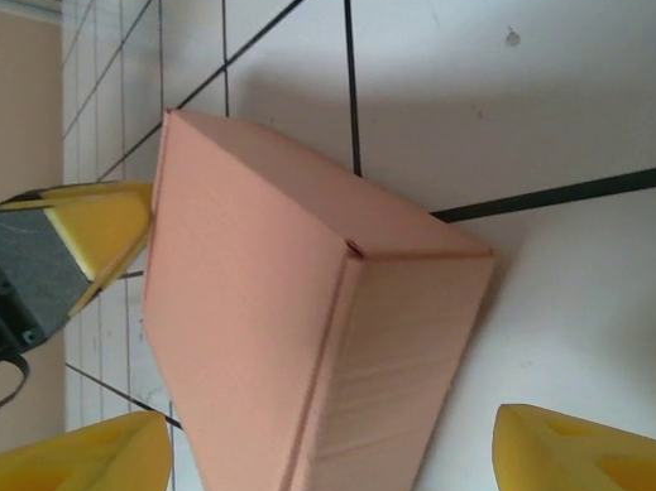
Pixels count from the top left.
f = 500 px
Q1. Tell me if pixel <387, 34> is nearer to the camera than 10 inches.
A: No
B: Yes
A1. B: Yes

Q2. Tell me if pixel <526, 338> is nearer to the camera than 2 inches.
A: Yes
B: No
A2. B: No

Q3. Tell me if pixel <363, 418> is nearer to the camera than 2 inches.
A: Yes
B: No
A3. B: No

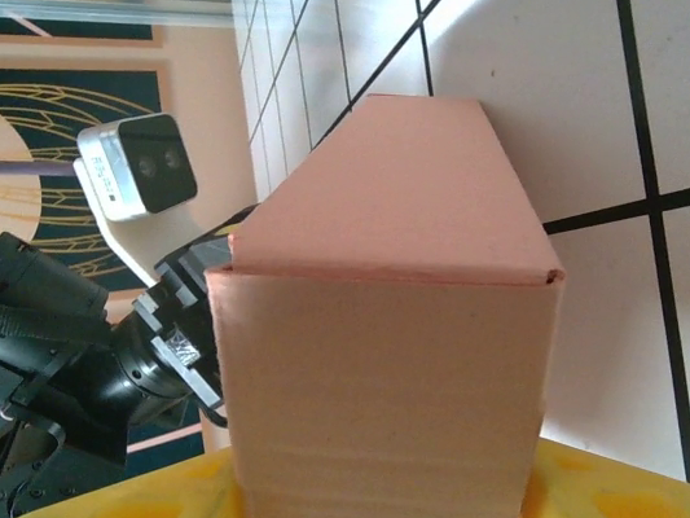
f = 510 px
Q4. Tell me if pixel <238, 460> is nearer to the camera than 2 inches.
A: Yes
B: No
A4. B: No

Q5. Tell me if pixel <227, 363> is nearer to the camera than 1.1 inches.
A: No
B: Yes
A5. A: No

Q6. Tell me if pixel <1, 442> is nearer to the camera than 6 inches.
A: No
B: Yes
A6. A: No

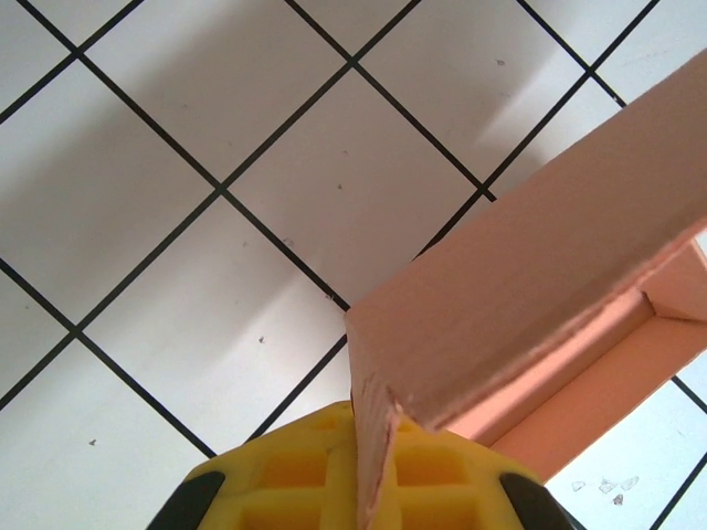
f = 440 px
Q7. Tell me if pixel <608, 420> is nearer to the camera than 5 inches.
A: No
B: Yes
A7. A: No

Q8. Tell me if pixel <548, 391> is nearer to the camera than 4 inches.
A: No
B: Yes
A8. A: No

Q9. Tell me if pixel <39, 364> is nearer to the camera than 20 inches.
A: Yes
B: No
A9. A: Yes

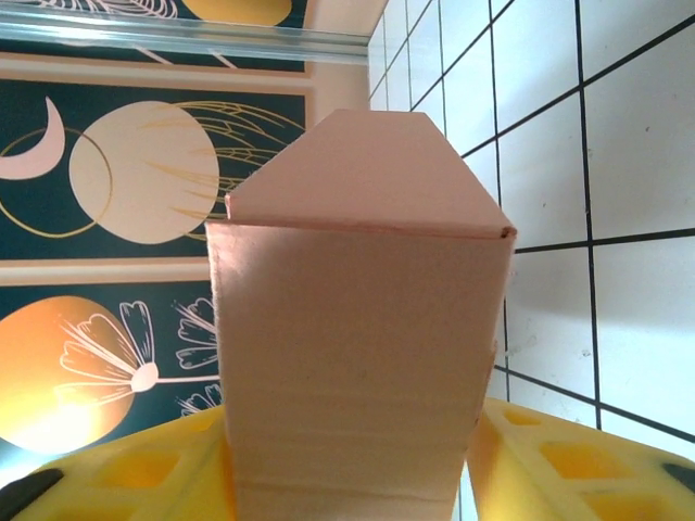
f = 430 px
Q10. Tell me if pixel <647, 259> is nearer to the camera than 4.5 inches.
A: Yes
B: No
A10. B: No

Q11. Tell me if pixel <102, 344> is nearer to the camera than 10 inches.
A: No
B: Yes
A11. A: No

Q12. Tell me if pixel <646, 409> is nearer to the camera than 17 inches.
A: Yes
B: No
A12. A: Yes

